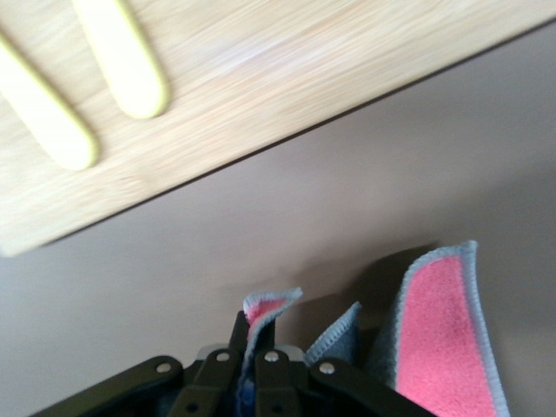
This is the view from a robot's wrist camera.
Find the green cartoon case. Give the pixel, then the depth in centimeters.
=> No green cartoon case in view.
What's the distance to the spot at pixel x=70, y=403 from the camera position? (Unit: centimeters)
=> 9.3
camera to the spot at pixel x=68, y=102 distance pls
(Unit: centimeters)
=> 15.9
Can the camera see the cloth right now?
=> Yes.
